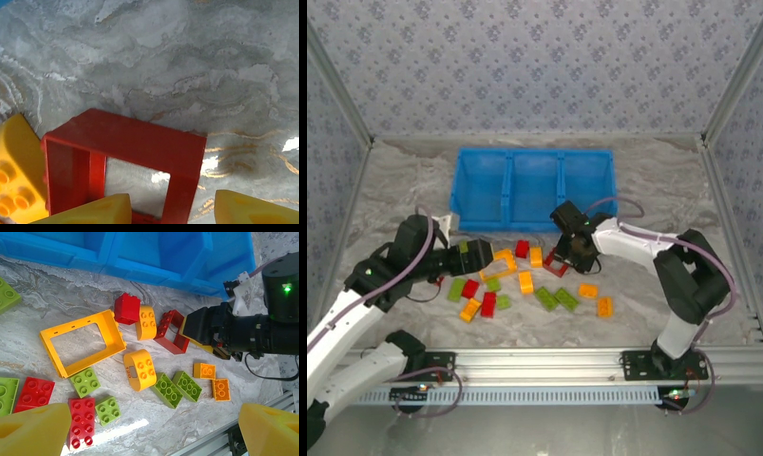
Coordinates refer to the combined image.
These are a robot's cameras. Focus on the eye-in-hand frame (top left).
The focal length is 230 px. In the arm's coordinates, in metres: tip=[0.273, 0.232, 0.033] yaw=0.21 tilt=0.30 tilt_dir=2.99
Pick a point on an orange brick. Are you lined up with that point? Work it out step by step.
Orange brick: at (9, 169)
Going straight down, the gripper lands at: (172, 202)
Offset right in the image ≈ -0.082 m
Offset up in the image ≈ 0.006 m
Image right, in the arm's axes = (cos(yaw), sin(yaw)) = (cos(0.21), sin(0.21)) = (0.978, 0.208)
Image up, in the arm's axes = (-sin(yaw), cos(yaw)) = (-0.208, 0.978)
Move = offset right · image right + offset up · image up = -0.082 · (0.978, 0.208) + 0.006 · (-0.208, 0.978) = (-0.081, -0.011) m
New position = tip + move = (0.273, 0.232) + (-0.081, -0.011) = (0.192, 0.221) m
Length of the move = √((-0.081)² + (-0.011)²) = 0.082 m
Lined up (within 0.02 m)? 0.082 ≥ 0.02, so no
